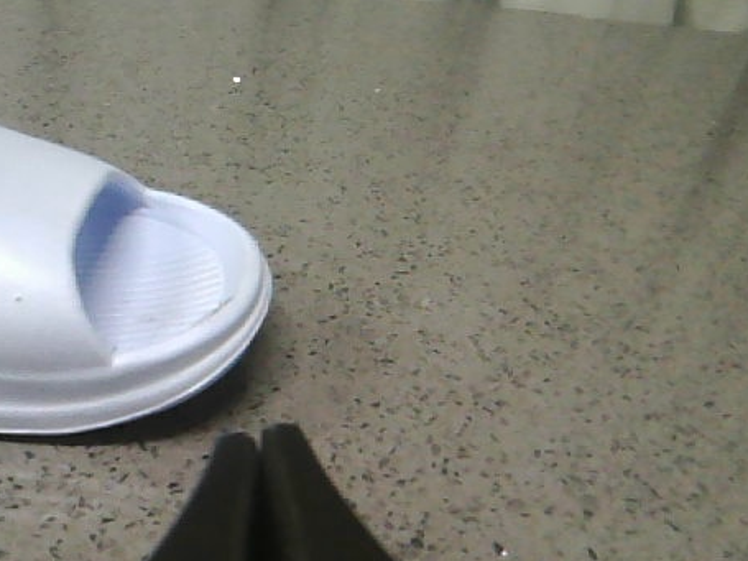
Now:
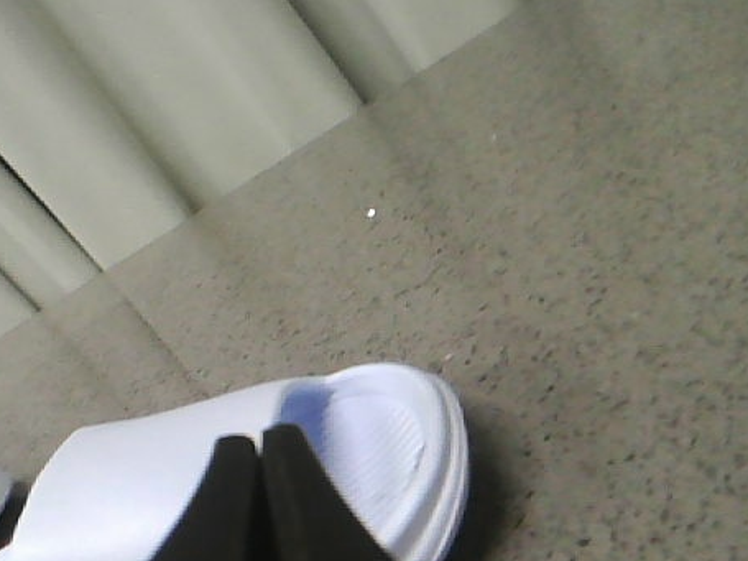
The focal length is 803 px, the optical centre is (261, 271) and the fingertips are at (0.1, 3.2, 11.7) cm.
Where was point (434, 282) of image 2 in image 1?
[270, 173]
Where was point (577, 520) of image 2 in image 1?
[308, 430]
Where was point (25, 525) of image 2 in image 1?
out of view
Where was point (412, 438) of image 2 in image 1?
[211, 287]
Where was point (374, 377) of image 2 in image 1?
[200, 218]
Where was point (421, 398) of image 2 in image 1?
[242, 262]
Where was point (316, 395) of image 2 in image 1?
[127, 199]
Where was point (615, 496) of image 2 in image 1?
[349, 427]
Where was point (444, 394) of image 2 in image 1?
[265, 273]
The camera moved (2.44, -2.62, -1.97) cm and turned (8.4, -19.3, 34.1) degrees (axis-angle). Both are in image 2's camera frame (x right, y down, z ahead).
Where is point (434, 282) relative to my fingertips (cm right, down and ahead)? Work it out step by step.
Match in image 1: (270, 173)
Lens distortion: small
Without the rotation = (270, 173) rotated by (-8.4, 19.3, -34.1) degrees = (509, 214)
Parallax in x = 509 - 434 = 75 px
Pixels from centre = 509 - 261 = 248 px
Depth = (focal length * move right - pixels from centre * move ahead) / parallax = (803 * 2.44 - 248 * (-1.97)) / 75 = (1959.32 - (-488.56)) / 75 = 2447.88 / 75 = 32.6 cm
Right of the camera = (x - centre x) * depth / focal length = (434 - 261) * 32.6 / 803 = 7.0 cm
Down from the camera = (y - centre y) * depth / focal length = (282 - 271) * 32.6 / 803 = 0.4 cm
From the fingertips = (right, down, depth) - fingertips = (7.0, 0.4, 32.6) - (0.1, 3.2, 11.7) = (6.9, -2.8, 20.9) cm
Between the fingers? no
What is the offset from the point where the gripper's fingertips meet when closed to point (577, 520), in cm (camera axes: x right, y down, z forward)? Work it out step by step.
Match in image 1: (308, 430)
Lens distortion: small
Without the rotation = (308, 430) rotated by (-8.4, 19.3, -34.1) degrees = (722, 425)
Parallax in x = 722 - 577 = 145 px
Pixels from centre = 722 - 261 = 461 px
Depth = (focal length * move right - pixels from centre * move ahead) / parallax = (803 * 2.44 - 461 * (-1.97)) / 145 = (1959.32 - (-908.17)) / 145 = 2867.49 / 145 = 19.8 cm
Right of the camera = (x - centre x) * depth / focal length = (577 - 261) * 19.8 / 803 = 7.8 cm
Down from the camera = (y - centre y) * depth / focal length = (520 - 271) * 19.8 / 803 = 6.1 cm
From the fingertips = (right, down, depth) - fingertips = (7.8, 6.1, 19.8) - (0.1, 3.2, 11.7) = (7.7, 2.9, 8.1) cm
Between the fingers? no
